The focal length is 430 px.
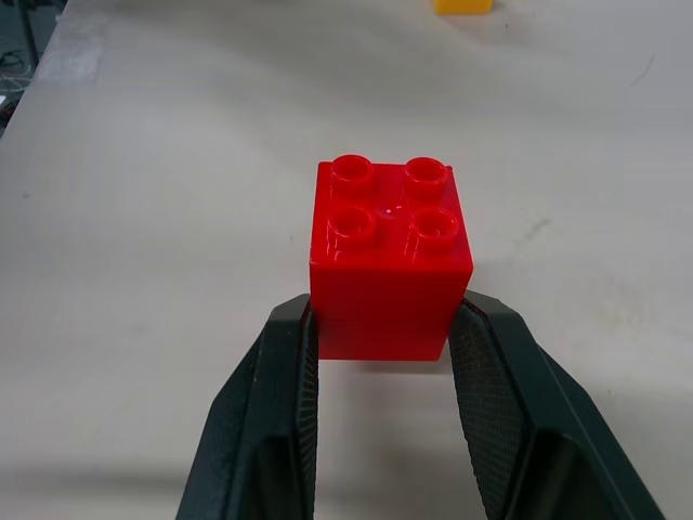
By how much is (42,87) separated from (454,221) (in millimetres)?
196

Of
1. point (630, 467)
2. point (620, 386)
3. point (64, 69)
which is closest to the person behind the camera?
point (630, 467)

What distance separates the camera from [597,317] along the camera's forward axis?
4.97 inches

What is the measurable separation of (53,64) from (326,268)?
0.645ft

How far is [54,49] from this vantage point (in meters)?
0.199

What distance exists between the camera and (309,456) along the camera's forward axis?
2.62 inches

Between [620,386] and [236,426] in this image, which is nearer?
[236,426]

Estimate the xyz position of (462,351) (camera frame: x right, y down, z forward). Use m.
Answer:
(0.025, 0.018, 0.085)

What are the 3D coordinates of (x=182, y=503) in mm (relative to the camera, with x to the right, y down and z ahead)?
(-20, 31, 54)

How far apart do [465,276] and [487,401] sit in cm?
2.2

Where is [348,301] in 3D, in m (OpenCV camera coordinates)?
(0.002, 0.008, 0.085)

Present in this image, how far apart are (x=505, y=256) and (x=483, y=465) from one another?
0.079m

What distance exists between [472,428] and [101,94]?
19.5 centimetres

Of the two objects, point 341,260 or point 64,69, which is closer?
point 341,260

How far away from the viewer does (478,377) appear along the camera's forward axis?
0.247ft

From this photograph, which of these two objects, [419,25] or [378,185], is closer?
[378,185]

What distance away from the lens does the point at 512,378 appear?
64mm

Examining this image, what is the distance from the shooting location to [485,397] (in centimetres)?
7.1

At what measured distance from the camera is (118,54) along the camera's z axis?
19.7 cm

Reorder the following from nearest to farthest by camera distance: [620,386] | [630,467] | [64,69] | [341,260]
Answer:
[630,467]
[341,260]
[620,386]
[64,69]

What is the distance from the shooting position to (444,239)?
0.256 feet

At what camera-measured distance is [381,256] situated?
0.261 ft
